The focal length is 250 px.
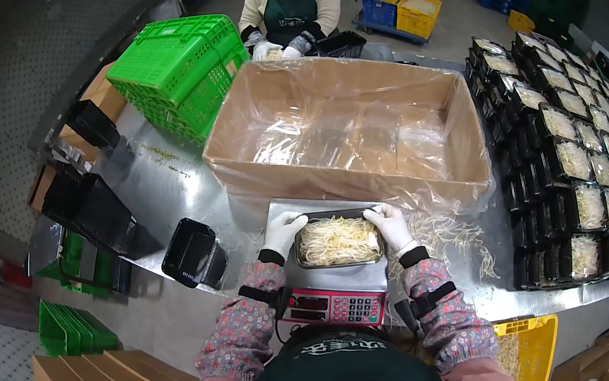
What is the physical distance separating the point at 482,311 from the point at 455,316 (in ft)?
1.181

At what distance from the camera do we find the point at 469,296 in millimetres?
545

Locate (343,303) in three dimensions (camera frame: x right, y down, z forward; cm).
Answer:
(9.1, 26.6, 54.3)

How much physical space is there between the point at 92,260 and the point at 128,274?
1.532ft

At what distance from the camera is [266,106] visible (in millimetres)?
909

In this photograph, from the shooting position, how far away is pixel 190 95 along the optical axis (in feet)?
2.189

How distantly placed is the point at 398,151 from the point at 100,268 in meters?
1.750

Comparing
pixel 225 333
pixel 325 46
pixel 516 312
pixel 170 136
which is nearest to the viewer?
pixel 225 333

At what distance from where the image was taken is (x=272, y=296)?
43.2 cm

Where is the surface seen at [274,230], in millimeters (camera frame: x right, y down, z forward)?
(-62, 83, 515)

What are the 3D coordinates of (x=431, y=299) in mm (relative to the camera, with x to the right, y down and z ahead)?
(220, 192, 367)

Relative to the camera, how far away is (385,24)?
2.129 meters

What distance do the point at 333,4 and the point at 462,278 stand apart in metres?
1.153

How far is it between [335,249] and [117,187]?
94.8 cm

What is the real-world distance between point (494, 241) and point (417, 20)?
7.535ft

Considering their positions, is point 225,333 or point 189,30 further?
point 189,30

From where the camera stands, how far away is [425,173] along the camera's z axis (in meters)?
0.699

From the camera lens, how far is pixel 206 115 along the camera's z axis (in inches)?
30.27

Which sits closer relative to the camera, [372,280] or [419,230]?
[372,280]

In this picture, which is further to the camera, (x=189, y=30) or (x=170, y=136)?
(x=170, y=136)

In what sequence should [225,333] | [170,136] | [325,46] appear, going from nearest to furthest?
1. [225,333]
2. [325,46]
3. [170,136]

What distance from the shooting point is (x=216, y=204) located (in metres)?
0.777

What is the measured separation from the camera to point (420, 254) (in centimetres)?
44.6
